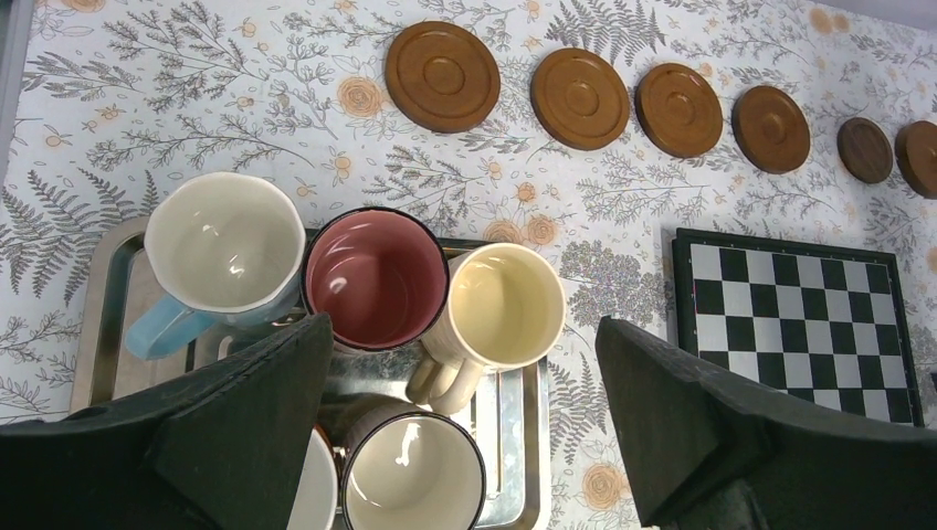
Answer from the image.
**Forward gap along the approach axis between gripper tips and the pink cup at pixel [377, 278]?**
0.165m

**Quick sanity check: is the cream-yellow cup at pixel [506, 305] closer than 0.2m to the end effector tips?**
No

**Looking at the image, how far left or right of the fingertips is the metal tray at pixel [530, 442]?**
Right by 0.054m

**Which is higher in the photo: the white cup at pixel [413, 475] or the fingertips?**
The fingertips

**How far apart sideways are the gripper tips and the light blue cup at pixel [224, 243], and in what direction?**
Left by 0.174m

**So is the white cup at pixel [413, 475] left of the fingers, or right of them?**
Left

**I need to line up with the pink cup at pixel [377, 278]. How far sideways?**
Left by 0.075m

